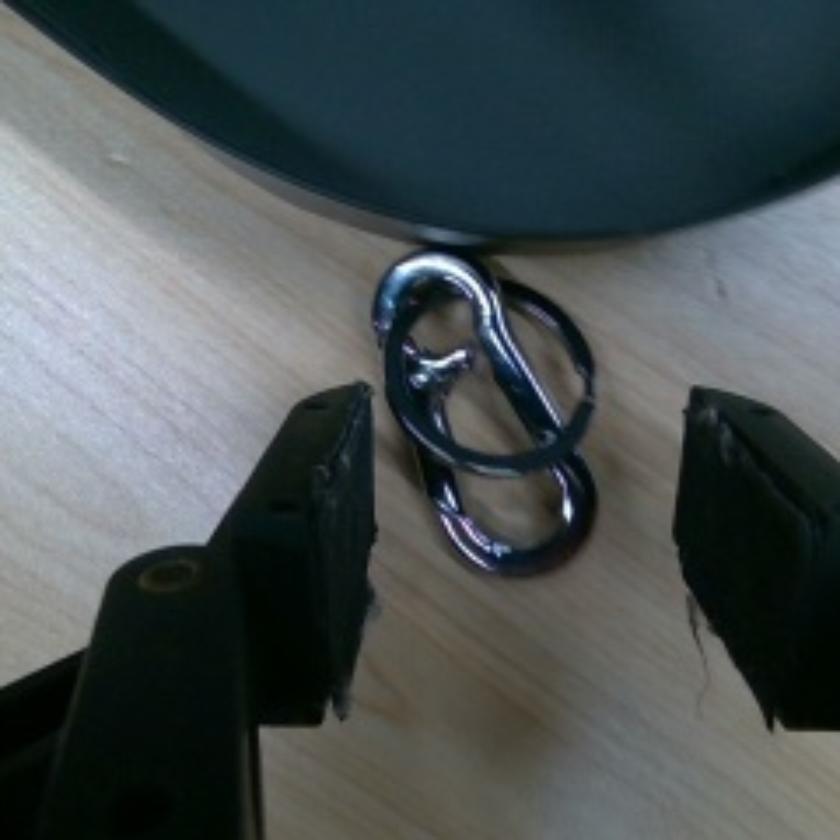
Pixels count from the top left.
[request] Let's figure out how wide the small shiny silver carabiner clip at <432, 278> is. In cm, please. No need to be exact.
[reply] 3 cm
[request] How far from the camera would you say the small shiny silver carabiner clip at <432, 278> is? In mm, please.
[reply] 109 mm
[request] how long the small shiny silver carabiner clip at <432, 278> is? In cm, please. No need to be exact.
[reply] 5 cm
